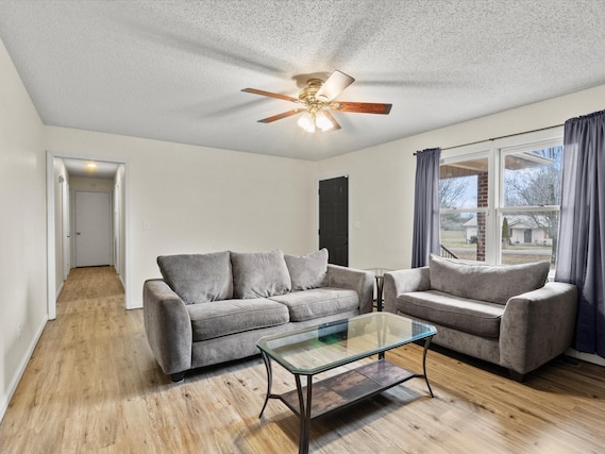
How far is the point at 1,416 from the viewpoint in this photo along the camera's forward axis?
2.08 m

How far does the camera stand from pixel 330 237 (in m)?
6.01

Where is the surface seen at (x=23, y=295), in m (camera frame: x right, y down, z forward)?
(-2.33, 0.57, 2.90)

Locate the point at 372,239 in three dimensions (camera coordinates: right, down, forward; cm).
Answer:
(109, 20, 507)

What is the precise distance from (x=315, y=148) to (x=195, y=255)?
2847 mm

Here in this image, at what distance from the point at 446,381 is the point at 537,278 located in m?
1.26

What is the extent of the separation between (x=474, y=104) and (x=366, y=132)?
4.49 feet

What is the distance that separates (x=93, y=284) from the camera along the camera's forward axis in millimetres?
6539

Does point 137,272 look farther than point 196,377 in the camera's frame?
Yes

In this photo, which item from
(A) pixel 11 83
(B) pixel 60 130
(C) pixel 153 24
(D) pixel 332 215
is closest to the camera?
(C) pixel 153 24

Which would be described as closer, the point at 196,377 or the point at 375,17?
the point at 375,17

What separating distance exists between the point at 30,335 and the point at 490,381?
3.96m

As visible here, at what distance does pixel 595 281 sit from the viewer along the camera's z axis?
267cm

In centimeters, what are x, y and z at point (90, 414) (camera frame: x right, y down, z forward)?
(-131, 116, 213)

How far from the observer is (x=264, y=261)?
347 centimetres

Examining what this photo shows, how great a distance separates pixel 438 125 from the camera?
3986 mm

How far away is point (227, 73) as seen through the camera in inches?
106

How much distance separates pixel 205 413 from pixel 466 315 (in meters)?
2.12

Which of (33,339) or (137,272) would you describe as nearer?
(33,339)

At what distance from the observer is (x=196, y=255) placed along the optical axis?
3.23 metres

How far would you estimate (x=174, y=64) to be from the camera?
255cm

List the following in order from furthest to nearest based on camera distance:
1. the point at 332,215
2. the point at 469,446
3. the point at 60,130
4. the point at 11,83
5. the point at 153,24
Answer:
the point at 332,215, the point at 60,130, the point at 11,83, the point at 153,24, the point at 469,446

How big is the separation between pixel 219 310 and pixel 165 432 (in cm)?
94
